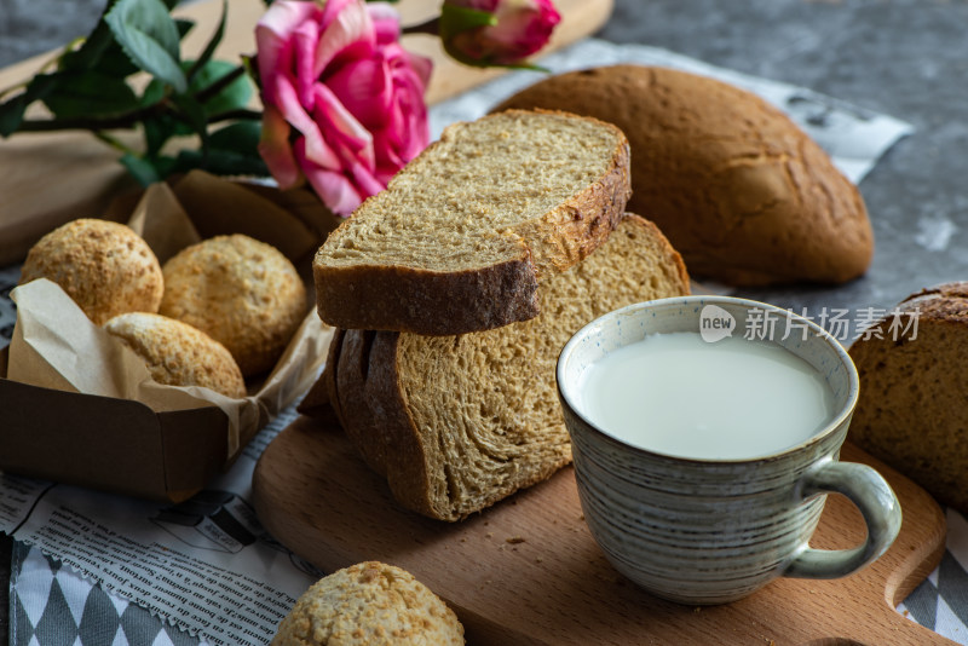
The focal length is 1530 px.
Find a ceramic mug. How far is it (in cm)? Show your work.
Position in the image: (716, 495)
Opposite edges: (559, 393), (879, 555)
Size in pixels = sqrt((879 - 559)^2 + (555 - 393)^2) = 359 px
Actual size ≈ 10.5 cm
Depth = focal length * actual size / size in pixels = 1530 * 10.5 / 359 = 44.7 cm
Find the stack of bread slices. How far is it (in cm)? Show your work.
Position in the image: (480, 303)
Opposite edges: (390, 488), (578, 117)
Size in pixels = sqrt((578 - 390)^2 + (488 - 117)^2) = 416 px
Actual size ≈ 14.0 cm
Depth = focal length * actual size / size in pixels = 1530 * 14.0 / 416 = 51.5 cm
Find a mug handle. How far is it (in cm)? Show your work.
Position in the image: (869, 508)
Opposite edges: (828, 577), (868, 466)
Size in pixels = sqrt((868 - 828)^2 + (577 - 466)^2) = 118 px
Actual size ≈ 3.3 cm
Depth = focal length * actual size / size in pixels = 1530 * 3.3 / 118 = 42.8 cm
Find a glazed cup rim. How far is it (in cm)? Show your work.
Position in the image: (708, 300)
Opposite edges: (555, 365), (858, 390)
Size in pixels = sqrt((858 - 555)^2 + (390 - 365)^2) = 304 px
Actual size ≈ 9.0 cm
Depth = focal length * actual size / size in pixels = 1530 * 9.0 / 304 = 45.3 cm
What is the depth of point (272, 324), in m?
0.571
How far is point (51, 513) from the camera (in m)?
0.527
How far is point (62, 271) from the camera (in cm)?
54.7
